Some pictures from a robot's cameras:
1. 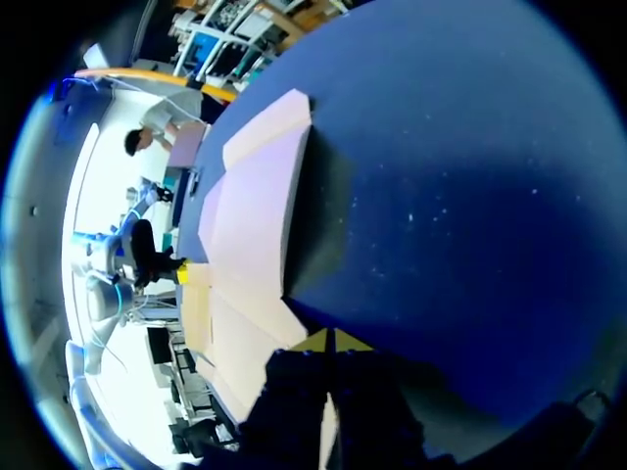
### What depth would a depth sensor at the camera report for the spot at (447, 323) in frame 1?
around 7.2 centimetres

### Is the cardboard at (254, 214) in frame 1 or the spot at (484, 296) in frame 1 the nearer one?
the spot at (484, 296) in frame 1

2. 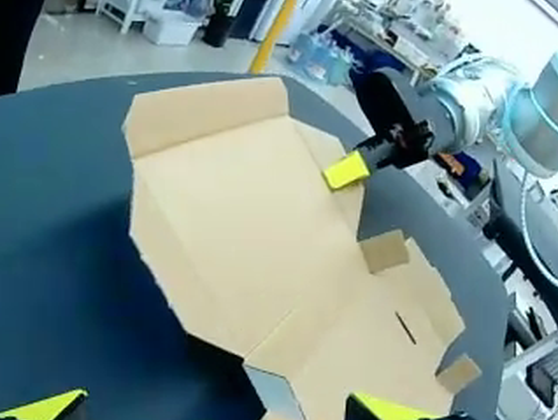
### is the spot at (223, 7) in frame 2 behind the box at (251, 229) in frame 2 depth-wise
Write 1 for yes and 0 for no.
1

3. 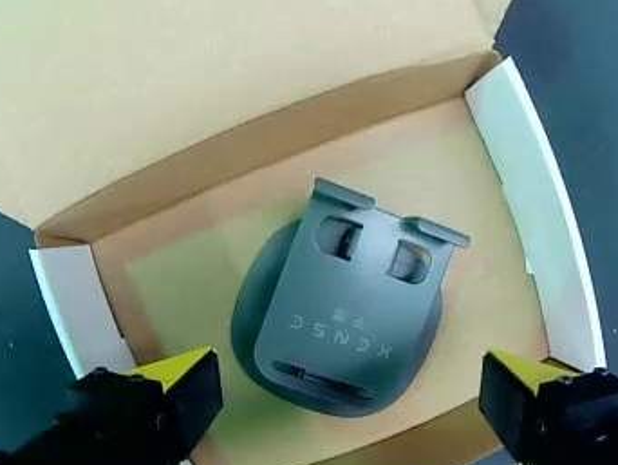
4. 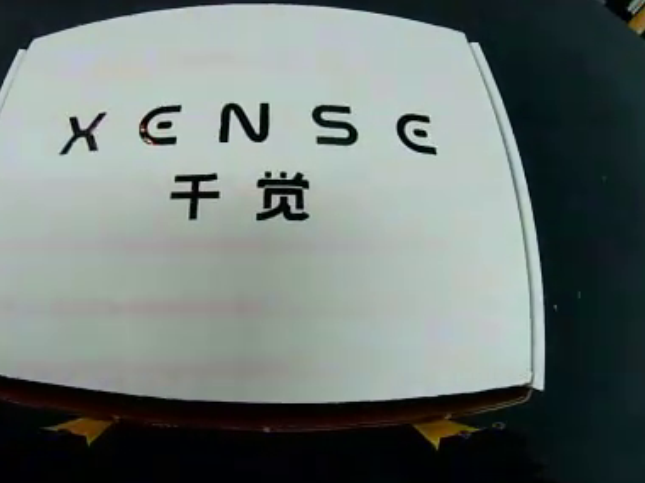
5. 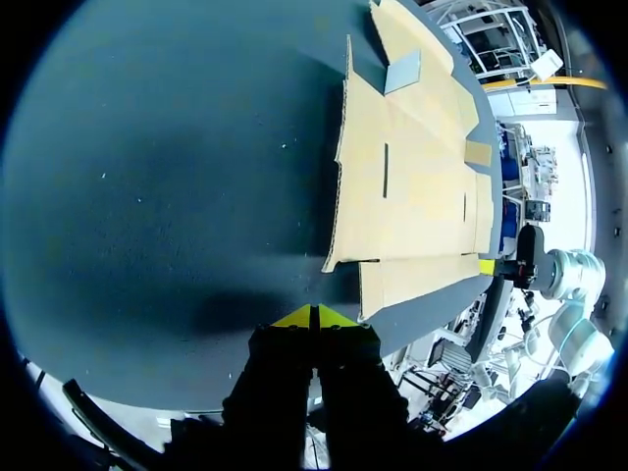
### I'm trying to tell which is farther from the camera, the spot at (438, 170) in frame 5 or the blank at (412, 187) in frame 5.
the spot at (438, 170) in frame 5

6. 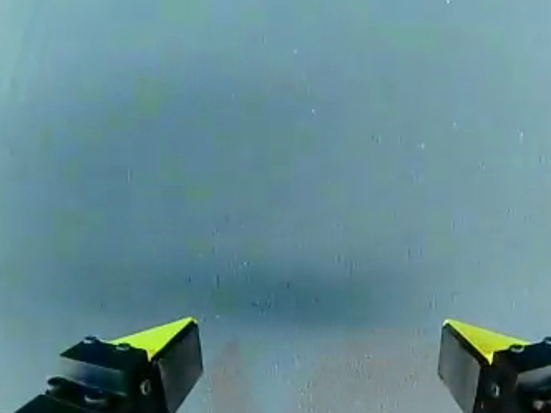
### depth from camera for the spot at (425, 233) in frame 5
around 18.3 centimetres

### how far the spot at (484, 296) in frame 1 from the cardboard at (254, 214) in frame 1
around 18.8 centimetres

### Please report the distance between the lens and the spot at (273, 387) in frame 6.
around 14.5 centimetres

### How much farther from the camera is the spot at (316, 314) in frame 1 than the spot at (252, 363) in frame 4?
4.7 centimetres

